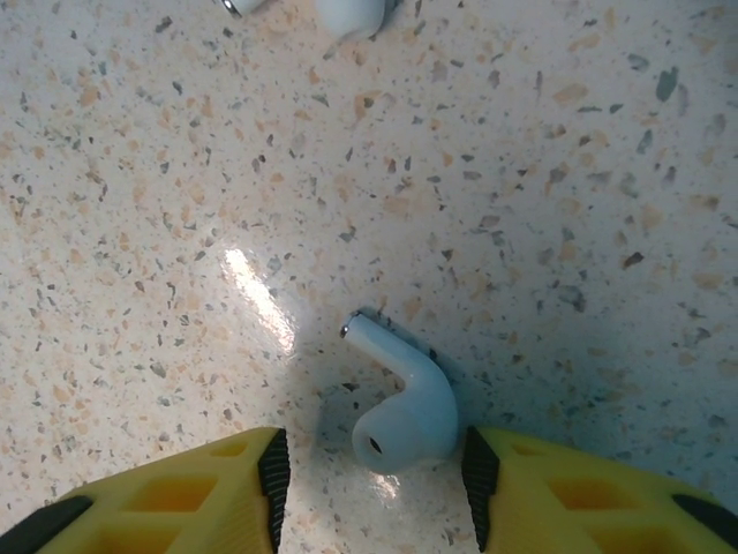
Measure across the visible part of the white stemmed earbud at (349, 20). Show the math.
True size ≈ 1.1 cm
Endpoints: (322, 20), (382, 20)
Apparent size = 382 − 322 = 60 px
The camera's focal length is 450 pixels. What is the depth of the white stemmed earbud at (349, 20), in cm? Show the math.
Distance from the camera = focal length × true size ÷ apparent size = 450 × 1.1 ÷ 60 = 8.3 cm
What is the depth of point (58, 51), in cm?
10.1
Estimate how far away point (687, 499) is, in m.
0.061
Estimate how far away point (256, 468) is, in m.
0.073
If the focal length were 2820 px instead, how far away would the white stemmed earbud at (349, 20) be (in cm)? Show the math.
Distance from the camera = focal length × true size ÷ apparent size = 2820 × 1.1 ÷ 60 = 51.7 cm
